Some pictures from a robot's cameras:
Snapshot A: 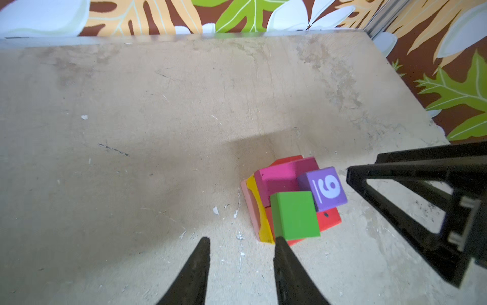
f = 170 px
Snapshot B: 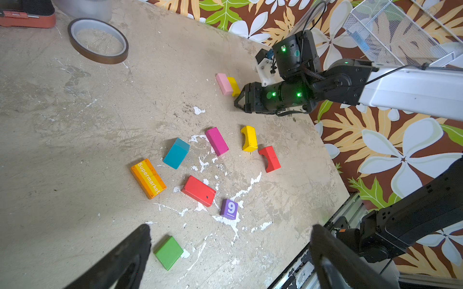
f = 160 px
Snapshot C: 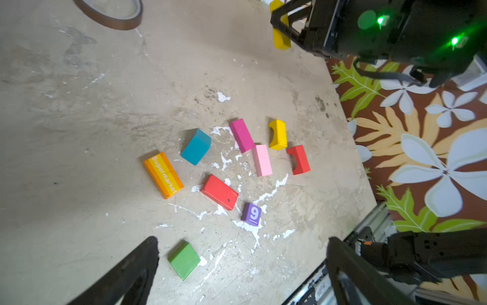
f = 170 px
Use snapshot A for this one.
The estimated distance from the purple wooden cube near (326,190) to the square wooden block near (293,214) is 36 mm.
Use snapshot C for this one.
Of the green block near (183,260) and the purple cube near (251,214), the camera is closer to the green block.
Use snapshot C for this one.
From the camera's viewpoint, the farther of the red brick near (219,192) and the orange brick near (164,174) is the red brick.
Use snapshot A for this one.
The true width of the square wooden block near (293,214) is 32 mm.
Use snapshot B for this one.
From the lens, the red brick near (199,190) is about 302 mm away.
